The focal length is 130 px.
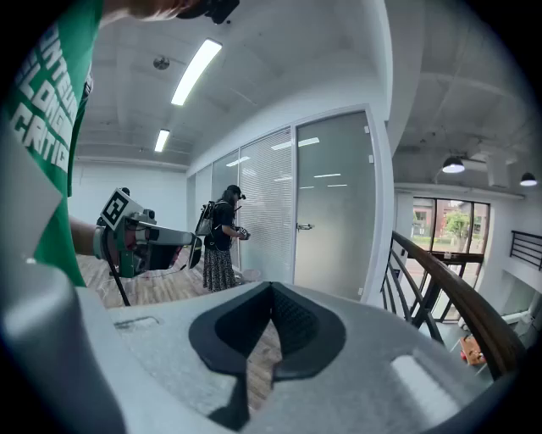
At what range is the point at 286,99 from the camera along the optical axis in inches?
59.19

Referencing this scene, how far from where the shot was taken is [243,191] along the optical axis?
218.0 centimetres

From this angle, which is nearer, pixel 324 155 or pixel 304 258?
pixel 324 155

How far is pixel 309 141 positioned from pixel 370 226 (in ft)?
3.897

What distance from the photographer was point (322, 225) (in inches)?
54.46

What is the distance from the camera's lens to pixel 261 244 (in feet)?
6.474

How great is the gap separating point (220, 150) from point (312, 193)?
242.0cm

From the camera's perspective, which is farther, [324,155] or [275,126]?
[275,126]

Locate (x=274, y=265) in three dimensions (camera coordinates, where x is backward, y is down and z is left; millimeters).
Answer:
(-1818, 722, -40)

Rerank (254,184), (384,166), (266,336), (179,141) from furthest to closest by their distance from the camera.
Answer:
(179,141)
(254,184)
(266,336)
(384,166)

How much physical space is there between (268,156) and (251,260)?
1.716 meters

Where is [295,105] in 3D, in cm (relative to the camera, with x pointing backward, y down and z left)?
(-143.1, -153.8, -31.8)

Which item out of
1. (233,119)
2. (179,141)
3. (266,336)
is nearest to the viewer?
(266,336)

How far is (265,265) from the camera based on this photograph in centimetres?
194.0

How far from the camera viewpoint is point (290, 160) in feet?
5.109

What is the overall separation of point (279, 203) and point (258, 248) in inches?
32.30

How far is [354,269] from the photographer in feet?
3.776

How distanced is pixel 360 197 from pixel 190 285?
262.6 centimetres

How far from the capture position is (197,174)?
358.7 cm

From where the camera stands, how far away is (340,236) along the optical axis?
4.123 ft

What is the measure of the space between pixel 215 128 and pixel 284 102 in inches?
88.65

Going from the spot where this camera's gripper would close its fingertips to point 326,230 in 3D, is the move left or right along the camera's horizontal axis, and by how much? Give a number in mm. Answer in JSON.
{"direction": "right", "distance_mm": 610}

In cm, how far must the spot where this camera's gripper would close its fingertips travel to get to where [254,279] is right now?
188.5

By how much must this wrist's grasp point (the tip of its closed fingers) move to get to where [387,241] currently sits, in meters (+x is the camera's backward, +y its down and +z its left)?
(-0.806, 0.166, -1.043)

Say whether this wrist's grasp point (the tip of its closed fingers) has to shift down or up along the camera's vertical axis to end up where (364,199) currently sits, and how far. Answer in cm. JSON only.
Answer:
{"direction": "up", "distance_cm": 22.0}

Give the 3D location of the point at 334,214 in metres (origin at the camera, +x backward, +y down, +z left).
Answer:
(-1.292, -0.029, -0.663)

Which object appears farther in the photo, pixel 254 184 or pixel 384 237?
pixel 254 184
